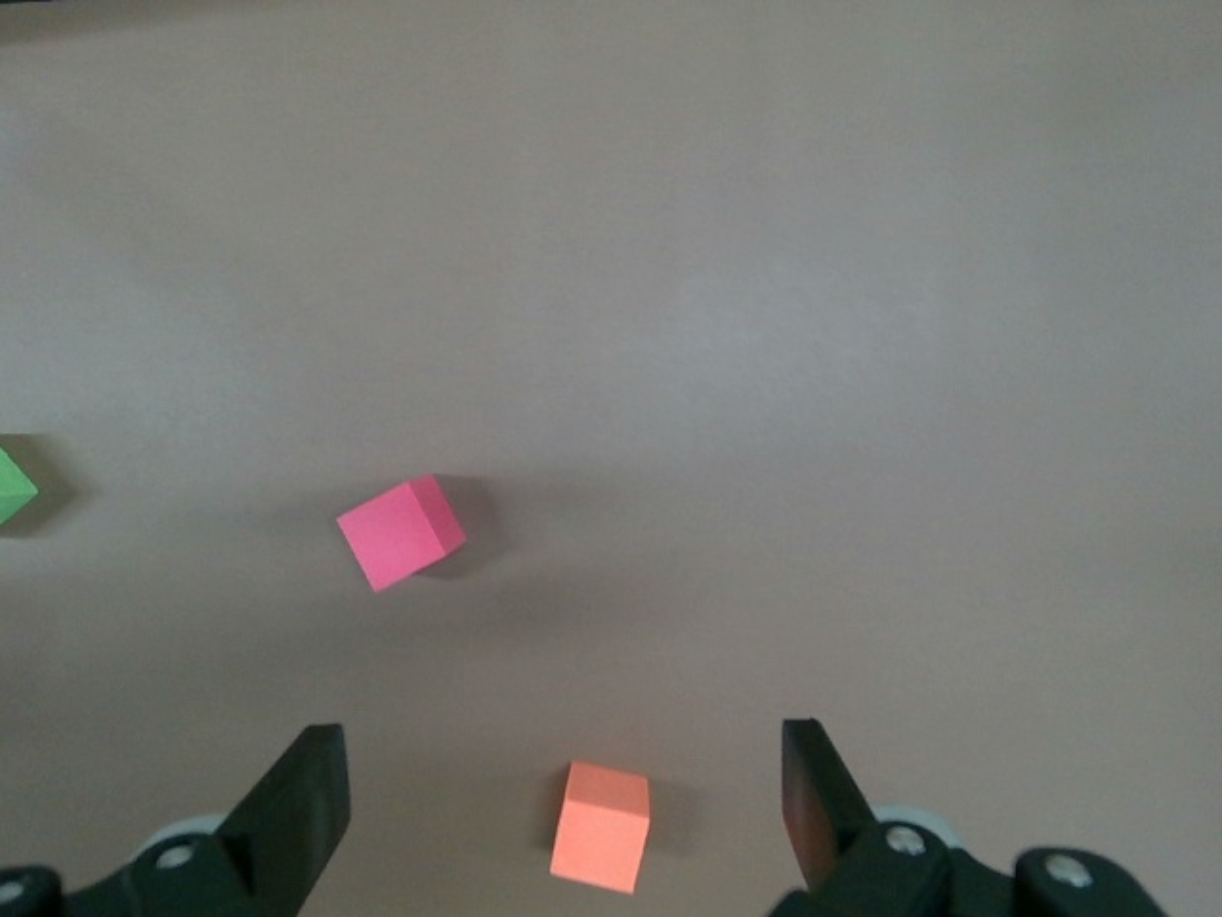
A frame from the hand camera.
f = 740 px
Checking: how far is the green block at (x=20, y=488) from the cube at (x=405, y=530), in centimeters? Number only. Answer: 32.1
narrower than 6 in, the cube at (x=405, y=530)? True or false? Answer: true
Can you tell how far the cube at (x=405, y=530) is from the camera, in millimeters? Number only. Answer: 510
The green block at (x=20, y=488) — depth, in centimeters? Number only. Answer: 56.5
